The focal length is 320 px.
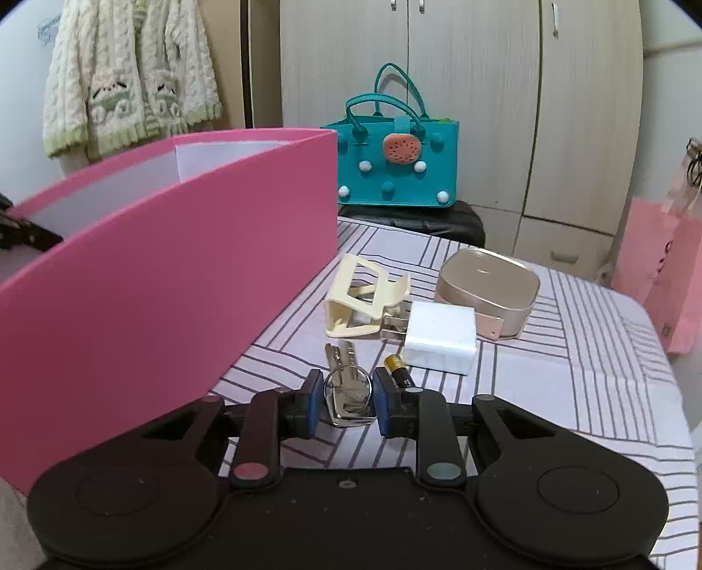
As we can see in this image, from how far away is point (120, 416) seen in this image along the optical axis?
0.366ft

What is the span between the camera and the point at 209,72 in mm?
761

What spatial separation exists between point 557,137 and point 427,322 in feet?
2.783

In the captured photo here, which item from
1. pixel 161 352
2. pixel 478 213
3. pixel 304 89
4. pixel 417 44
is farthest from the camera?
pixel 478 213

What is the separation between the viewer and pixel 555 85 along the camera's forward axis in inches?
22.83

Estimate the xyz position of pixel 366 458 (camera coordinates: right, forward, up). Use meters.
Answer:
(0.009, 0.140, -0.071)

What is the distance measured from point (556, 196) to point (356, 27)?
0.721 metres

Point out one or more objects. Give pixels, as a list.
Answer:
- key ring [348, 390]

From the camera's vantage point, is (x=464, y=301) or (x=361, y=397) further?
(x=464, y=301)

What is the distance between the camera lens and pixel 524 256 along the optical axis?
2.951 feet

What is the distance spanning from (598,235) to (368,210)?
733mm

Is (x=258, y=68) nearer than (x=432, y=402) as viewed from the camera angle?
No

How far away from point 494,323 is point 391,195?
1.937ft

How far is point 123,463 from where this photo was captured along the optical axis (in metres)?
0.051

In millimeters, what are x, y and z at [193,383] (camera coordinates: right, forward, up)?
(-80, 155, -41)

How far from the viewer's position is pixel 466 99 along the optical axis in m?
0.686

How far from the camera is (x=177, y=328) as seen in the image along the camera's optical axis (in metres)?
0.136

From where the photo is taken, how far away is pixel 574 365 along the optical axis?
0.593ft
